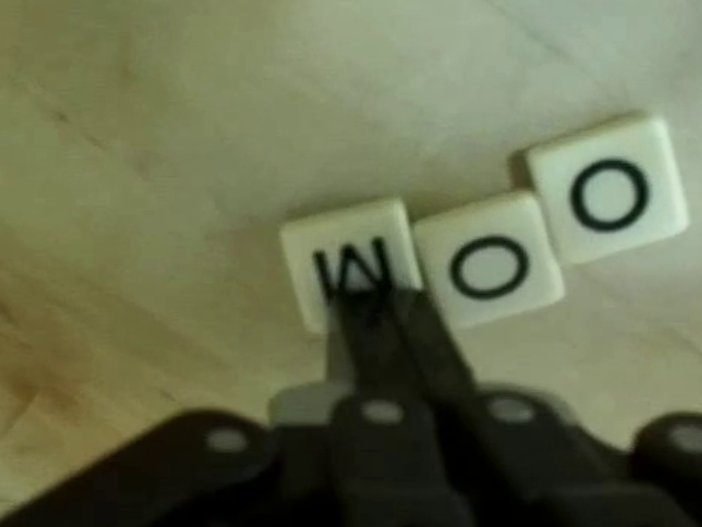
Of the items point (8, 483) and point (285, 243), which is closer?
point (285, 243)

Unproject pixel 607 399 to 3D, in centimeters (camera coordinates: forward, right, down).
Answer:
(18.8, 4.0, 2.2)

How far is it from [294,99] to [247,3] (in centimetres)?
1.5

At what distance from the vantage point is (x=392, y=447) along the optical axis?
0.121 m

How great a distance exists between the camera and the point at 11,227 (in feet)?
0.553

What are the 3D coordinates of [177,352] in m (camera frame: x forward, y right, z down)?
(0.180, -0.028, 0.015)

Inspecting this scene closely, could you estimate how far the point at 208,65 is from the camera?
15.8cm

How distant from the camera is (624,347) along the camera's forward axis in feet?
0.602

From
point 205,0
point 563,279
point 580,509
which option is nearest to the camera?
point 580,509

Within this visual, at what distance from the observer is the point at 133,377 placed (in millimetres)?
182

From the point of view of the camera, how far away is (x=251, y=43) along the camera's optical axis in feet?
0.515

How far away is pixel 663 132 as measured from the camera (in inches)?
6.49

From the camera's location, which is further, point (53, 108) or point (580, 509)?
point (53, 108)

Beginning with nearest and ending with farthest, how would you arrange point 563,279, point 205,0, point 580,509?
point 580,509
point 205,0
point 563,279

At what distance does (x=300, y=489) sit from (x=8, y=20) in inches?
3.14

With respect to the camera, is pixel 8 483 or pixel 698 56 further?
pixel 8 483

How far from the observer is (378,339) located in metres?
0.151

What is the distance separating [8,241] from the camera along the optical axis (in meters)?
0.169

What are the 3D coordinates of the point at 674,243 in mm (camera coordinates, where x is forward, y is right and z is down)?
(176, 47, -3)

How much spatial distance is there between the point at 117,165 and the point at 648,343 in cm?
8.7

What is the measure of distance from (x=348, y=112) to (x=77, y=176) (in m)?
0.042

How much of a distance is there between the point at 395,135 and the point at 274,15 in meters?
0.025

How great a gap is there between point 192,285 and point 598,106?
0.066 metres
